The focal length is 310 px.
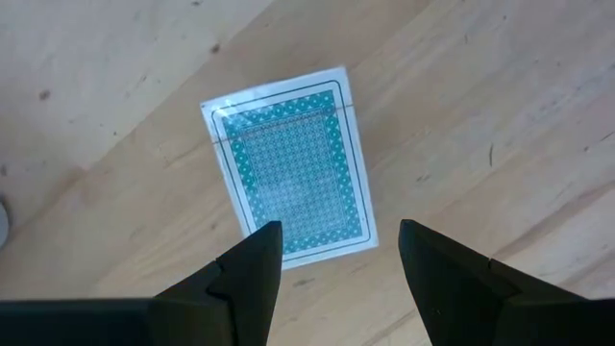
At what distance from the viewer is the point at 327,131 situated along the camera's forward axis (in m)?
0.154

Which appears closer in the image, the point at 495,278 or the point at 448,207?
the point at 495,278

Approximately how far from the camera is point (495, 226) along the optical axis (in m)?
0.183

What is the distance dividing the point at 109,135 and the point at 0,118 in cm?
5.2

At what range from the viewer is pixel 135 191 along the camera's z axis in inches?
6.62

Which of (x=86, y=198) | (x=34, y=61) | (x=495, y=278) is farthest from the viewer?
(x=86, y=198)

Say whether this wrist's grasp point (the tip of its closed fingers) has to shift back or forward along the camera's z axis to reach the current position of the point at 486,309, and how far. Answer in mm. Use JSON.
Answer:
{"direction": "back", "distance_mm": 49}

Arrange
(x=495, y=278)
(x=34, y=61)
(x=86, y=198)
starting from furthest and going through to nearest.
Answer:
(x=86, y=198), (x=34, y=61), (x=495, y=278)

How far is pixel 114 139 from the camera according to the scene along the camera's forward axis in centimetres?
15.9

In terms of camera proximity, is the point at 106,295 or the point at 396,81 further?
the point at 106,295

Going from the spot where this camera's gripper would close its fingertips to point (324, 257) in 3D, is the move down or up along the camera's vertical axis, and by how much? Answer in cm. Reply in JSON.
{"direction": "down", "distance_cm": 2.8}

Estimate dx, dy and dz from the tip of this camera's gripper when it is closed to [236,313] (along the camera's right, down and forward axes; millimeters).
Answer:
(-25, 8, -48)

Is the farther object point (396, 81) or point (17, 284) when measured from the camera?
point (17, 284)

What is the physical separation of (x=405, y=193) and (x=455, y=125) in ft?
0.147

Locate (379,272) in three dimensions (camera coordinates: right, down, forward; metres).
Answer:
(0.042, 0.059, 0.190)

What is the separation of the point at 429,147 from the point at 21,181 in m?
0.219

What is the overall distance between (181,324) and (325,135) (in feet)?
0.403

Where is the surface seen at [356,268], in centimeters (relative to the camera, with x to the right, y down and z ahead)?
(2.8, 5.6, 18.8)

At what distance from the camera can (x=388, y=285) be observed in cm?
19.3

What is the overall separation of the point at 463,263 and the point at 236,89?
0.416 feet

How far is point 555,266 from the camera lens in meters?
0.194

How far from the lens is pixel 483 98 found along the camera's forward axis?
16.0 cm

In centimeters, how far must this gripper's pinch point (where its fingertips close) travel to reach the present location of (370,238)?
7.2

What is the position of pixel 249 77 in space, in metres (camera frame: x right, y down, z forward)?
(-0.030, -0.049, 0.153)

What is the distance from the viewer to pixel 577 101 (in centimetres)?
16.3

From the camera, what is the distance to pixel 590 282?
198mm

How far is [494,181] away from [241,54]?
0.500ft
